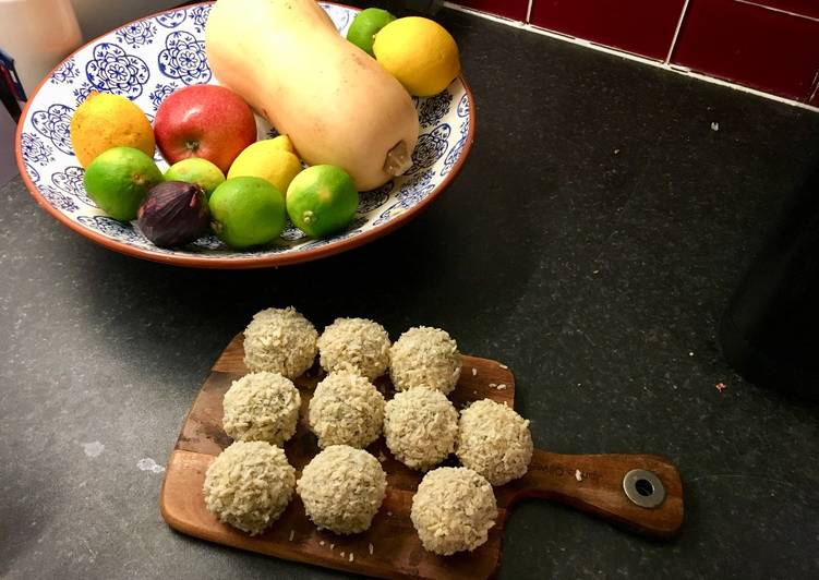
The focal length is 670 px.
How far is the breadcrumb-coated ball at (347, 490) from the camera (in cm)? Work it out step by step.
Endpoints: (296, 489), (387, 489)
Physical size ≈ 6.8 cm
Apparent size = 387 − 296 = 91 px
Distance = focal length × physical size / apparent size = 670 × 6.8 / 91 = 50.1 cm
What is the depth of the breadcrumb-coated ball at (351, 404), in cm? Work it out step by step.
Endpoints: (307, 409), (384, 409)
Physical size ≈ 6.3 cm
Apparent size = 384 − 307 = 77 px
Distance = focal length × physical size / apparent size = 670 × 6.3 / 77 = 54.8 cm
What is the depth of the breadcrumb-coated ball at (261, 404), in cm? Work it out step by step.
Endpoints: (222, 405), (301, 405)
Physical size ≈ 6.5 cm
Apparent size = 301 − 222 = 79 px
Distance = focal length × physical size / apparent size = 670 × 6.5 / 79 = 55.1 cm
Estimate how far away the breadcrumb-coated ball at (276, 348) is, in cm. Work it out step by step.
Endpoints: (243, 343), (316, 343)
Physical size ≈ 6.6 cm
Apparent size = 316 − 243 = 73 px
Distance = focal length × physical size / apparent size = 670 × 6.6 / 73 = 60.6 cm
